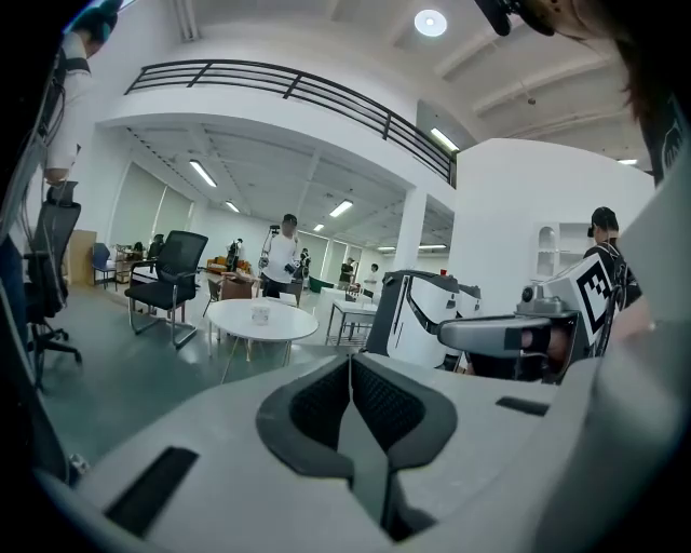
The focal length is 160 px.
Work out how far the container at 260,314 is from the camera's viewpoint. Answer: Depth: 22.2 in.
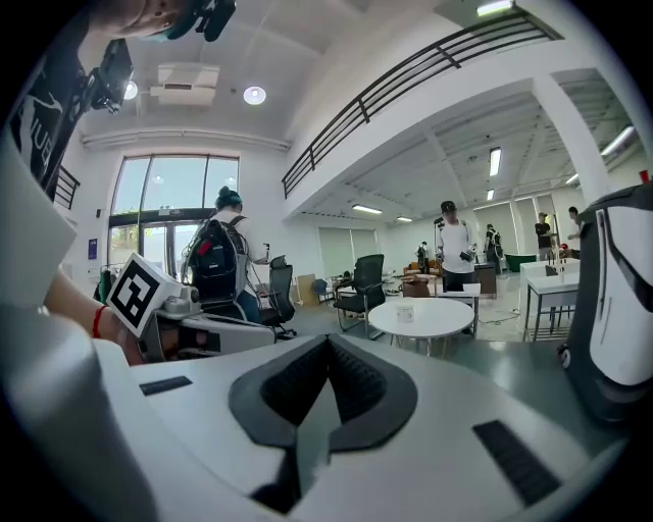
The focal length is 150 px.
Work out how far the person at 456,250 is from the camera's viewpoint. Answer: Depth: 61.8 in.
